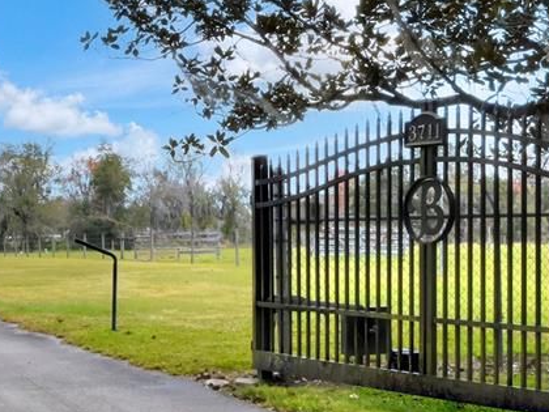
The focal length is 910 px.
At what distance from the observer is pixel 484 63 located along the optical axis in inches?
312

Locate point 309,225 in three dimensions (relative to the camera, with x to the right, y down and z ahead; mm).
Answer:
(282, 169, 7592)

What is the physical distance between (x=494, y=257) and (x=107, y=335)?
6.51 meters

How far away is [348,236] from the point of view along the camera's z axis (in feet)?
23.7

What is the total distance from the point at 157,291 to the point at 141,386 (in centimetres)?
1420

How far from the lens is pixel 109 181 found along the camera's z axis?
53.7m

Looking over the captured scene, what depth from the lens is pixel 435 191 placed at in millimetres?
6585

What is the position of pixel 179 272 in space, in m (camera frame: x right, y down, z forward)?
(-3.37, 2.38, 32.14)

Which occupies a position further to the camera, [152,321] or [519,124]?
[152,321]

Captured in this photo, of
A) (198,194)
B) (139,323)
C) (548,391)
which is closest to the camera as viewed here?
(548,391)

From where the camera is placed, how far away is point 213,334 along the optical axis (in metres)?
11.9

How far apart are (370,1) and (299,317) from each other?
2.77 metres

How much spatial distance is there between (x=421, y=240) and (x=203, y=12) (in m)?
3.39

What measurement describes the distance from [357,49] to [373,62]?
0.61 feet

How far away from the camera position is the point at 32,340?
37.1ft

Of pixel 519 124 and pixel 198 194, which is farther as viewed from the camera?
pixel 198 194

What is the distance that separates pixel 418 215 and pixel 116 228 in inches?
1912

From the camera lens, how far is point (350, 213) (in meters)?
7.34

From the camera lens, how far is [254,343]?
8.12 meters

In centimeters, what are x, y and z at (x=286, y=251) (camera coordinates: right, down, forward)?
(10, 40, 788)

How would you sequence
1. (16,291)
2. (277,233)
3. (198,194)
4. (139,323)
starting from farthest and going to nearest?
(198,194)
(16,291)
(139,323)
(277,233)

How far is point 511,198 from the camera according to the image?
6.30 meters

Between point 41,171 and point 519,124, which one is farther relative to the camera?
point 41,171
